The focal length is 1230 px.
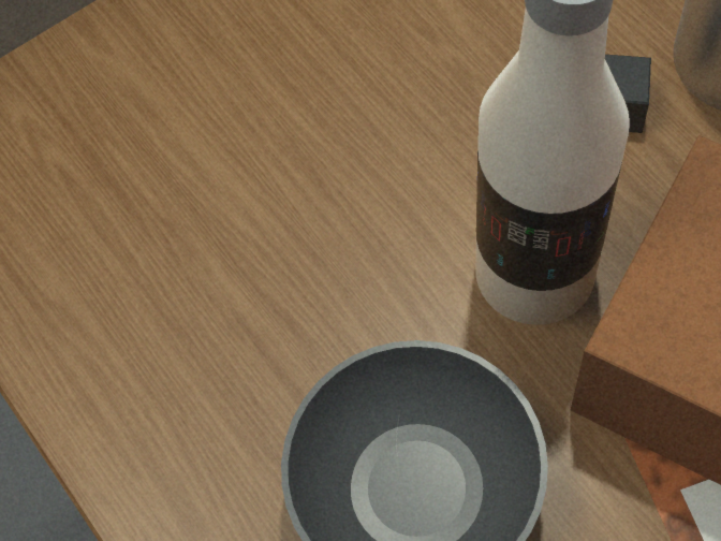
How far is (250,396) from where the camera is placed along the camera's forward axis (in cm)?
59.7

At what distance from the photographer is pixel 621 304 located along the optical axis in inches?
20.49

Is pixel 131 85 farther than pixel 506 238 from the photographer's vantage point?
Yes

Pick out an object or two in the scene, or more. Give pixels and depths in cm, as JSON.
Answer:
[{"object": "bowl", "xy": [414, 450], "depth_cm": 57.5}, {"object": "bottle", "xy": [548, 164], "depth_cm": 47.2}]

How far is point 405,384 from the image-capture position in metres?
0.574

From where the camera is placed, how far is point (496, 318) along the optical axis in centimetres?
60.5

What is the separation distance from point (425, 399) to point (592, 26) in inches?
8.71

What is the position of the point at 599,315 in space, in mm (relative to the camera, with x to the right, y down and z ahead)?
(117, 22, 602)

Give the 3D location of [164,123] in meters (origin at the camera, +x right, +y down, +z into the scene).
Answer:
(-0.105, -0.079, 0.669)

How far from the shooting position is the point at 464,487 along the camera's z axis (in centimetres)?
56.6

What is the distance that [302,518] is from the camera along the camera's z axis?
1.746 ft

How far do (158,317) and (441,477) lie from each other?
16.4 cm

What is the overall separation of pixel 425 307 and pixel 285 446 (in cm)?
11.1

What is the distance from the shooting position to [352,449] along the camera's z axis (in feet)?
1.883

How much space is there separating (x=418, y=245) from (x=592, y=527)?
16.5cm

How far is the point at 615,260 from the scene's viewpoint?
2.015 ft
